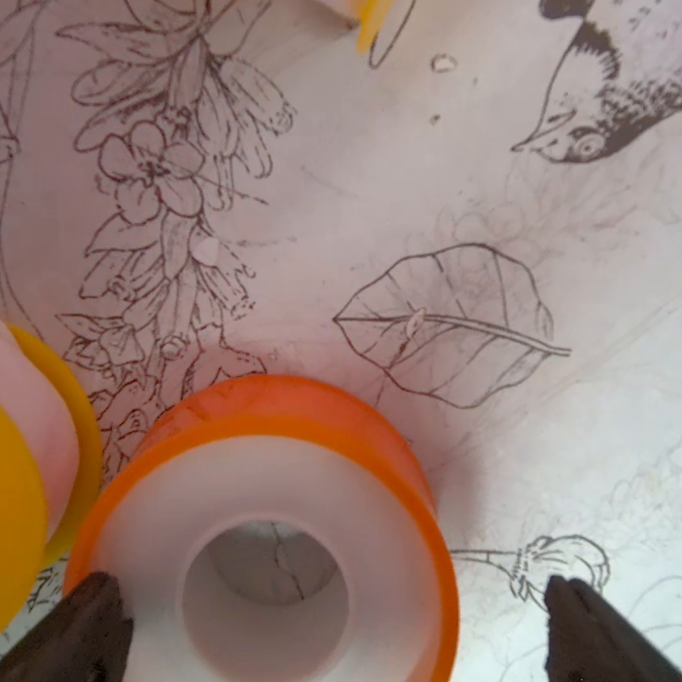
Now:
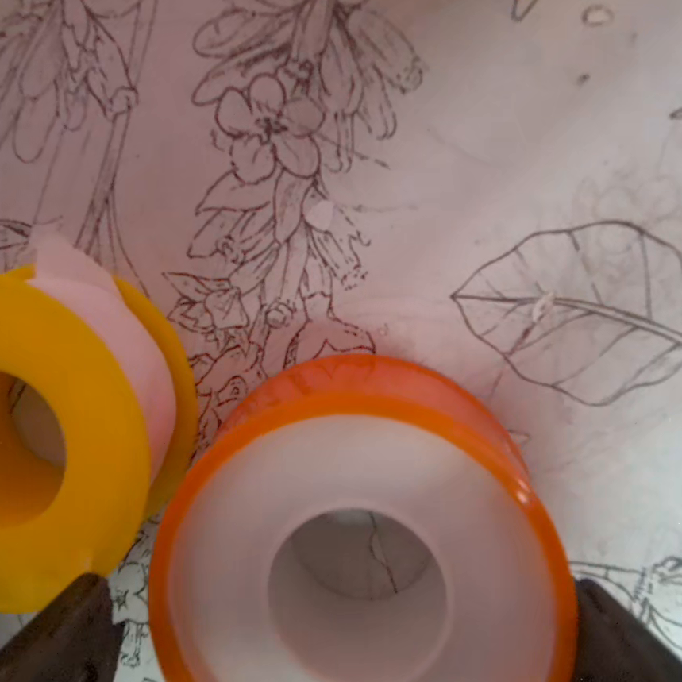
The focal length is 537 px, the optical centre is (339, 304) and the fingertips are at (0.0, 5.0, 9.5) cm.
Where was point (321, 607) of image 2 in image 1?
[241, 618]
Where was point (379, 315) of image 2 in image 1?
[269, 341]
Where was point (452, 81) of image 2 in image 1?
[319, 124]
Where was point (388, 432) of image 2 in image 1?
[282, 448]
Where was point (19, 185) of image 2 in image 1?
out of view
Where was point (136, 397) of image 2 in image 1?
[29, 446]
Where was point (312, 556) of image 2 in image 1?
[226, 571]
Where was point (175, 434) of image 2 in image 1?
[79, 471]
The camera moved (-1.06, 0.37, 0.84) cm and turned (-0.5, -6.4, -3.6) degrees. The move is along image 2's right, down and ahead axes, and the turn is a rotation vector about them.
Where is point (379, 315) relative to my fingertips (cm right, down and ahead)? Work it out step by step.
Match in image 1: (269, 341)
Lens distortion: small
Without the rotation = (269, 341) rotated by (0.5, 6.4, 3.6) degrees = (327, 333)
Shift in x = 327 - 379 = -52 px
Pixels from centre = 327 - 339 = -12 px
Depth = (focal length * move right - pixels from centre * move ahead) / shift = (537 * (-1.06) - (-12) * 0.84) / (-52) = (-569.22 - (-10.08)) / (-52) = -559.14 / (-52) = 10.8 cm
Right of the camera = (x - centre x) * depth / focal length = (379 - 339) * 10.8 / 537 = 0.8 cm
Down from the camera = (y - centre y) * depth / focal length = (315 - 304) * 10.8 / 537 = 0.2 cm
From the fingertips = (right, down, depth) - fingertips = (0.8, 0.2, 10.8) - (0.0, 5.0, 9.5) = (0.8, -4.8, 1.3) cm
If I closed now, would that point be between the fingertips? no
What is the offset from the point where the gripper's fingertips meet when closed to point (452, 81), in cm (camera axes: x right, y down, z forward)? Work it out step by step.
Match in image 1: (319, 124)
Lens distortion: small
Without the rotation = (319, 124) rotated by (0.5, 6.4, 3.6) degrees = (391, 119)
Shift in x = 391 - 452 = -61 px
Pixels from centre = 391 - 339 = 52 px
Depth = (focal length * move right - pixels from centre * move ahead) / shift = (537 * (-1.06) - 52 * 0.84) / (-61) = (-569.22 - 43.68) / (-61) = -612.9 / (-61) = 10.0 cm
Right of the camera: about 2.1 cm
Down from the camera: about -3.9 cm
From the fingertips = (right, down, depth) - fingertips = (2.1, -3.9, 10.0) - (0.0, 5.0, 9.5) = (2.1, -8.9, 0.5) cm
If I closed now, would that point be between the fingertips? no
